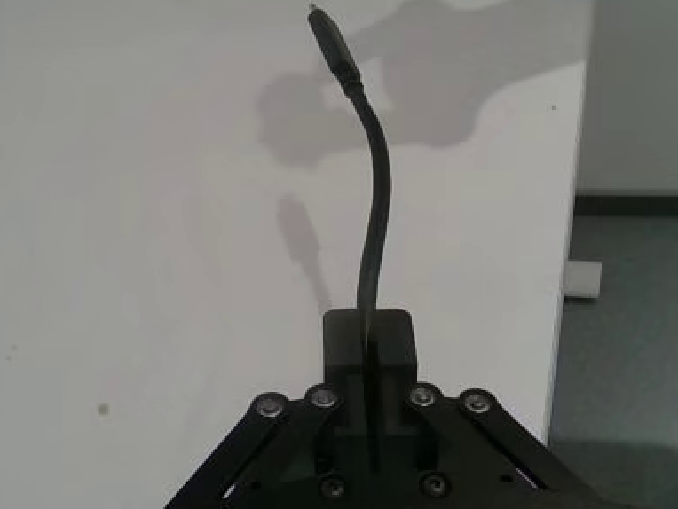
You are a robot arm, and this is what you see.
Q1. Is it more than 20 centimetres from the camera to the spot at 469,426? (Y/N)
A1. N

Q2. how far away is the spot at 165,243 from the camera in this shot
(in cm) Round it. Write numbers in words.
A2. thirty-three centimetres

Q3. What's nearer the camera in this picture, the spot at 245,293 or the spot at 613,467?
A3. the spot at 245,293

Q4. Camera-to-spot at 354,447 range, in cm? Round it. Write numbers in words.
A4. fourteen centimetres

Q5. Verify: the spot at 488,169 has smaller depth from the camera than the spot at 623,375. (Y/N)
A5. Y

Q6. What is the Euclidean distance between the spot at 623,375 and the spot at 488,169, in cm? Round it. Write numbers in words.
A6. seventy-six centimetres

